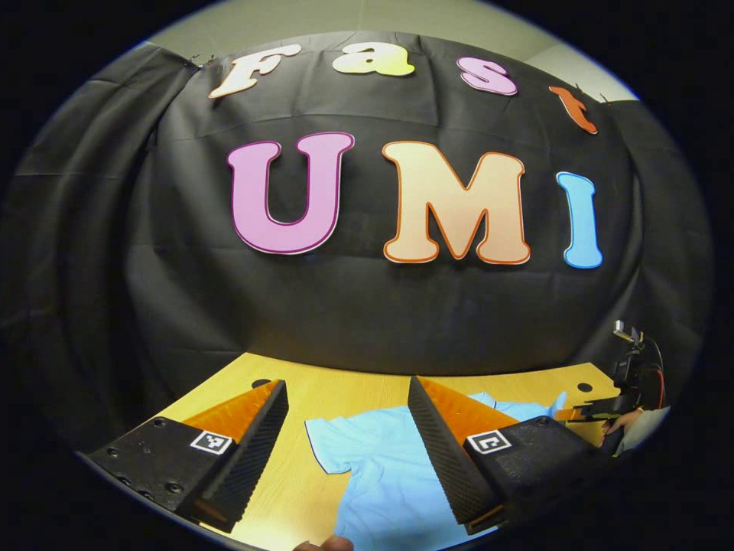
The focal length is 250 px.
1. depth of the spot at (378, 368)
approx. 54.4 centimeters
2. what is distance between the spot at (399, 293) and the spot at (378, 368)
approx. 21.6 centimeters
3. Tell me how far into the scene the spot at (239, 177) sits, measured from the camera.
approx. 48.2 centimeters
